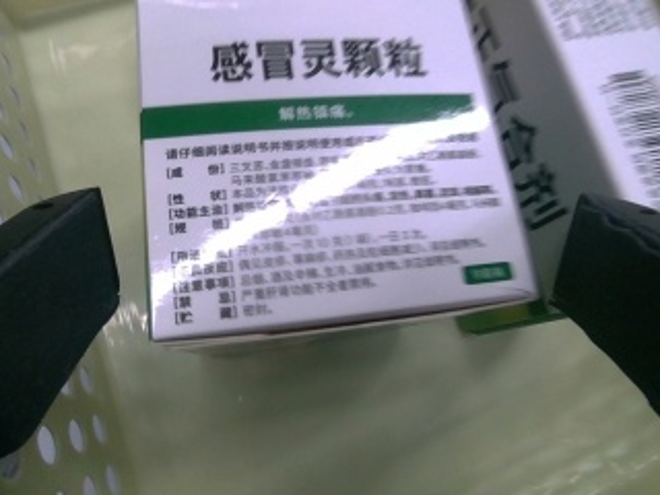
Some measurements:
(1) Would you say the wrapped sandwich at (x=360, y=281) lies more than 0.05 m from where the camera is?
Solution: There isn't a wrapped sandwich in this view.
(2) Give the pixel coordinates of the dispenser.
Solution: No dispenser in view, so I can't say.
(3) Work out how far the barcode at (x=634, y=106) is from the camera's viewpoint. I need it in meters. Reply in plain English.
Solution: Approximately 0.102 m.
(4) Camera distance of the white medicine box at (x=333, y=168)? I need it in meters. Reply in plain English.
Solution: Roughly 0.091 m.
